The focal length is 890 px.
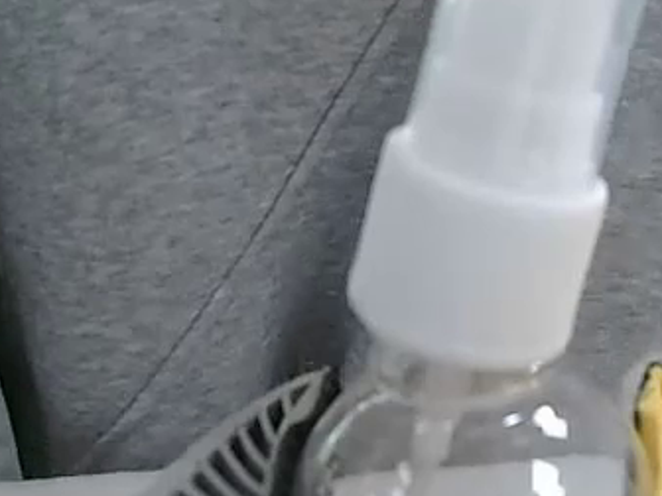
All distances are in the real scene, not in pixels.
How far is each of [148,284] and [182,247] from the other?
16mm

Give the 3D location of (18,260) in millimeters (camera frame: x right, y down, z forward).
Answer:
(-95, 4, 289)

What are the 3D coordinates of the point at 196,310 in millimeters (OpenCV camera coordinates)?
(-42, 20, 292)

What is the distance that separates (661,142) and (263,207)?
0.408ft

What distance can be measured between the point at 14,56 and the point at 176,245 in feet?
0.233

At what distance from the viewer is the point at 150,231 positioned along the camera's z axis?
0.934ft

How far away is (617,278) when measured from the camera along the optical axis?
0.923ft

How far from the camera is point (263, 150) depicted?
0.895 feet

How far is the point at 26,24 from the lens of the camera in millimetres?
253

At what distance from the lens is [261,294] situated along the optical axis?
292mm

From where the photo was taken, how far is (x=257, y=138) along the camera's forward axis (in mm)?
271

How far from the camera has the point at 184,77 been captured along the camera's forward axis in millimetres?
262

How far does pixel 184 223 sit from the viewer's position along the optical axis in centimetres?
28.4

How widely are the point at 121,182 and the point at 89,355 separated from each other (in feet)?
0.190

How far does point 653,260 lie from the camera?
280 mm

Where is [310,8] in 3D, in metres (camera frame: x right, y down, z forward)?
(-0.006, -0.066, 0.245)

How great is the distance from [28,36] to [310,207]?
92 mm

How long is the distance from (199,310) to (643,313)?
14.5 cm
